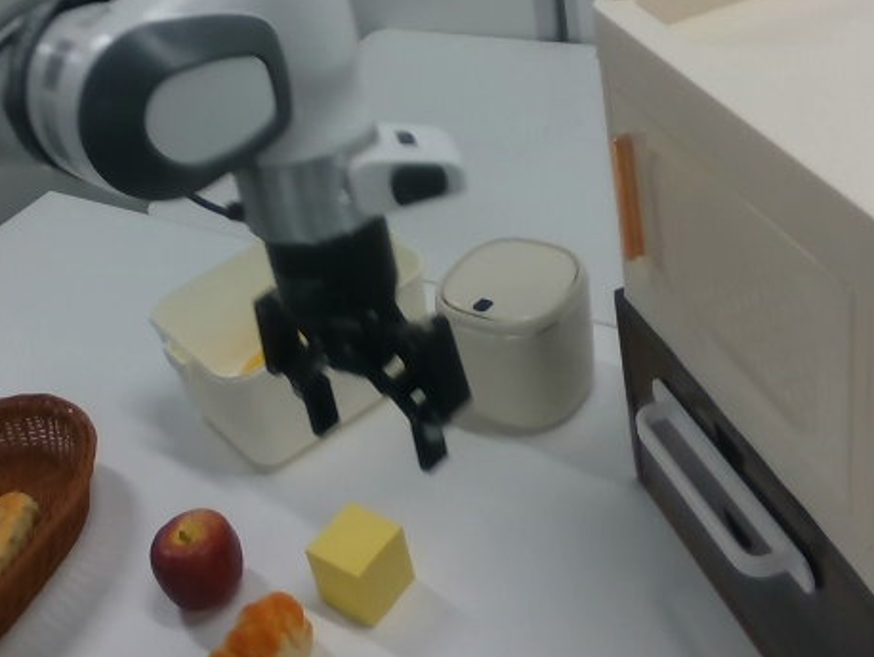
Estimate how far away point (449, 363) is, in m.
0.675
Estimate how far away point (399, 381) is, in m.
0.692
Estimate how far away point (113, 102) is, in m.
0.540
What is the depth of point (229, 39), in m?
0.561
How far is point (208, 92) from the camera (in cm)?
55.5
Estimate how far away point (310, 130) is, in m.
0.615
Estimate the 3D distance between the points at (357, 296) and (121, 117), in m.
0.188
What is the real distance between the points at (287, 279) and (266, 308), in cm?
7.6
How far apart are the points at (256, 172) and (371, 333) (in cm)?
12.4
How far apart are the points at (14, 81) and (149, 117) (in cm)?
10.5
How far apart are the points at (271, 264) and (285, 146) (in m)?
0.087
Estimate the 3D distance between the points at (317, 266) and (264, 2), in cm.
15.4
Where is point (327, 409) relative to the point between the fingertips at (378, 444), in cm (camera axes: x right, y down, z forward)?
-3.4, -1.9, 2.3
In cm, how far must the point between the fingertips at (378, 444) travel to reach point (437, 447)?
5.8
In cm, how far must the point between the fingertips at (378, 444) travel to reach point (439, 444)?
5.8
